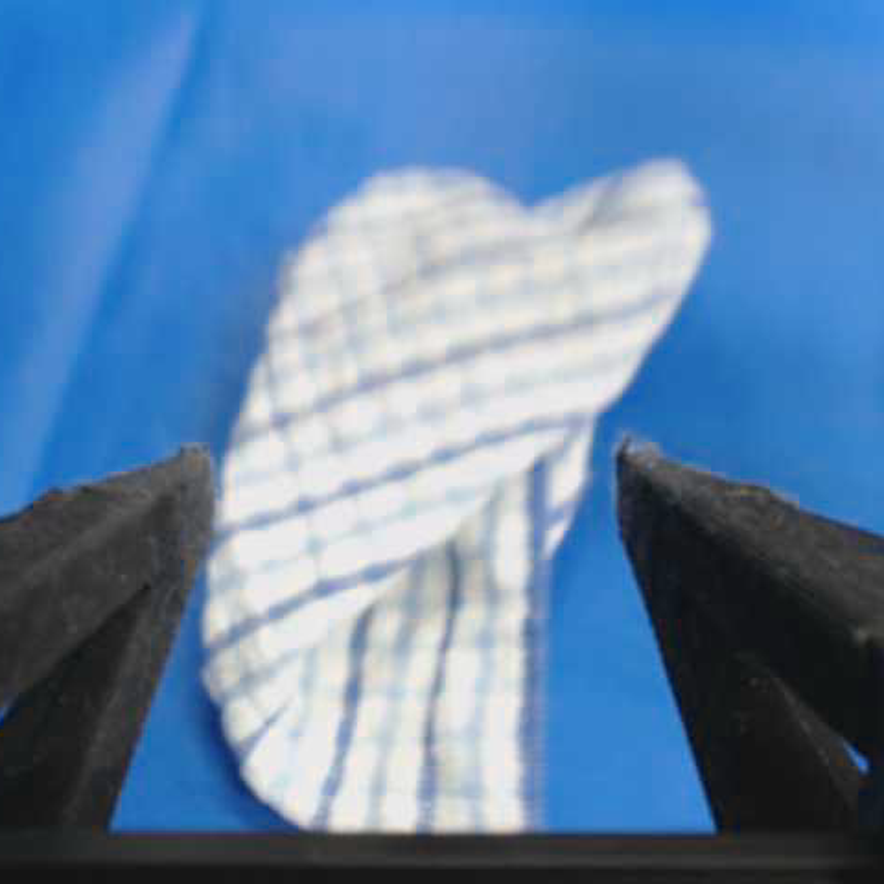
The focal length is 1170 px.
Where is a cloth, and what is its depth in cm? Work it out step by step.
Location: (455, 332)
Opposite edges: (238, 421), (568, 517)
Size in the image = √((568 - 238)² + (517 - 421)²) = 344 px
True size ≈ 9.7 cm
Depth = focal length × true size / size in the image = 1170 × 9.7 / 344 = 33.0 cm
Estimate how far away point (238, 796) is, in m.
0.298
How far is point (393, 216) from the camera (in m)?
0.374
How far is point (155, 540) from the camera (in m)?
0.141
